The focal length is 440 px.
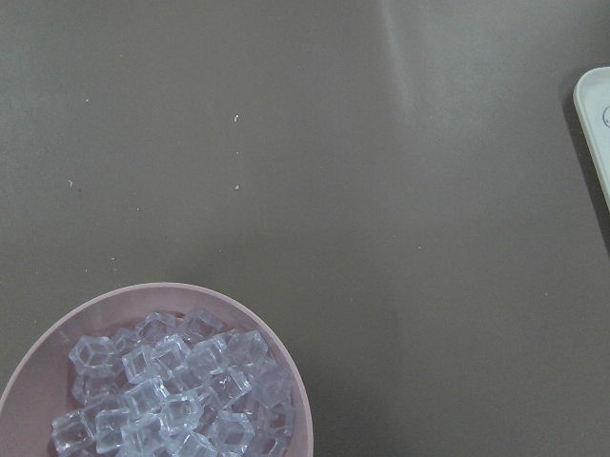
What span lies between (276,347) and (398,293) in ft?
0.471

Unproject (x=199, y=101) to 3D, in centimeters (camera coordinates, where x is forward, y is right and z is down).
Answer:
(43.5, -10.4, -12.7)

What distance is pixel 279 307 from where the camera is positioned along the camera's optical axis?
0.387 meters

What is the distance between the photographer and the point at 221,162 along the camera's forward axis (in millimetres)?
419

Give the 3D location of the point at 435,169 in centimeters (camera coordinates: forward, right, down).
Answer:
(42.2, 12.3, -5.8)

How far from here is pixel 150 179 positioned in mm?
413

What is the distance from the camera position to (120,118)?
0.428m

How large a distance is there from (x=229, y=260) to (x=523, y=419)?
0.931ft

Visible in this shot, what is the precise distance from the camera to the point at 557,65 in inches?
17.88

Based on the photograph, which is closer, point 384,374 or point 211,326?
point 211,326

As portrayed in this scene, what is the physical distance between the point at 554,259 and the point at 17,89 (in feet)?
1.760

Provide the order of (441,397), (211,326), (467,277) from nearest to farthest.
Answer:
(211,326) → (441,397) → (467,277)

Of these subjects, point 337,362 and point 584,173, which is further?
point 584,173

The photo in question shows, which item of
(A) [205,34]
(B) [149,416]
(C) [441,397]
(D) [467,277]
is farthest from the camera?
(A) [205,34]

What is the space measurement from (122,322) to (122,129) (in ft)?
0.638

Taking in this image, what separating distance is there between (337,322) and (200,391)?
5.08 inches

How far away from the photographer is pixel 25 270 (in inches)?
15.34

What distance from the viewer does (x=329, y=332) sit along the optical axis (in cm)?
38.3

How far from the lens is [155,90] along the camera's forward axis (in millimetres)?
436

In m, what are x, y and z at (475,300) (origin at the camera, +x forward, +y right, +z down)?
(0.392, 0.150, 0.062)

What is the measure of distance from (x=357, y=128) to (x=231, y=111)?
4.90 inches

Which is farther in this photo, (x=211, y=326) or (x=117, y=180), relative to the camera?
(x=117, y=180)

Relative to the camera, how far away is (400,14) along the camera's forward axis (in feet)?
1.526
